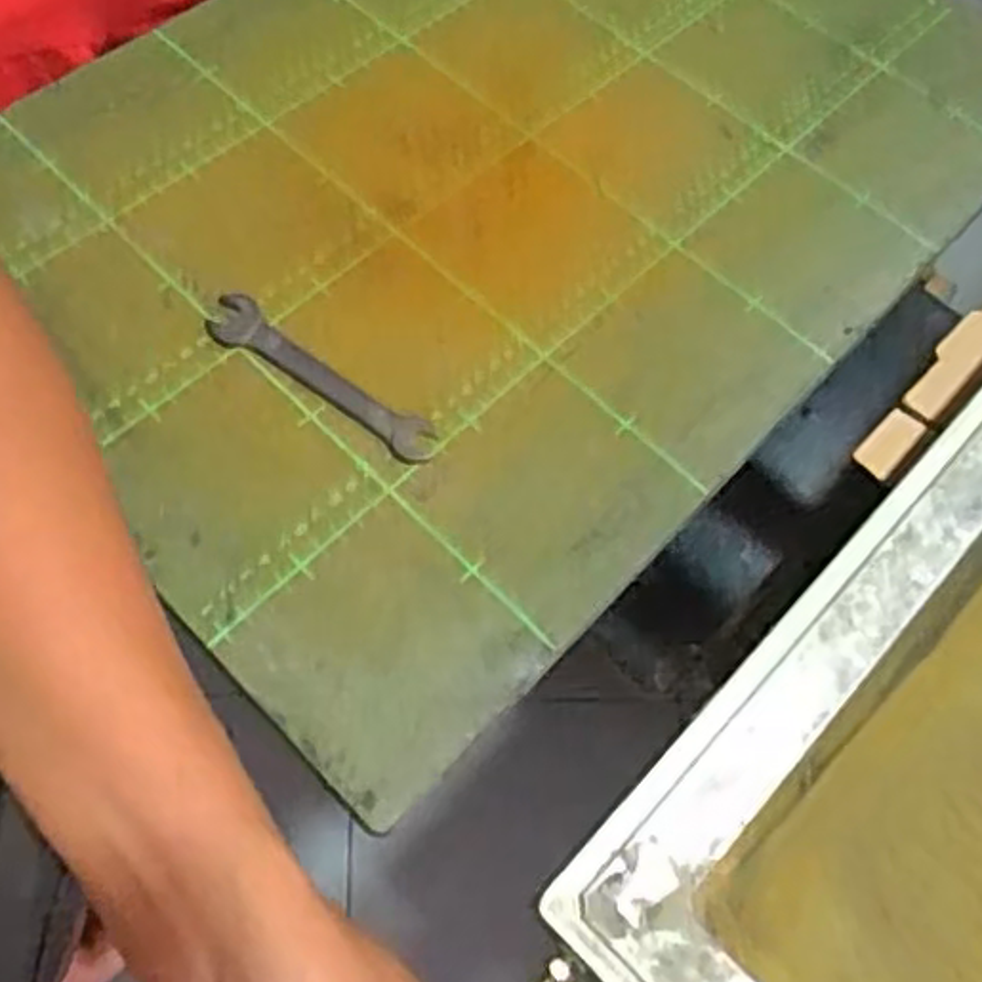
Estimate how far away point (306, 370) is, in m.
0.491
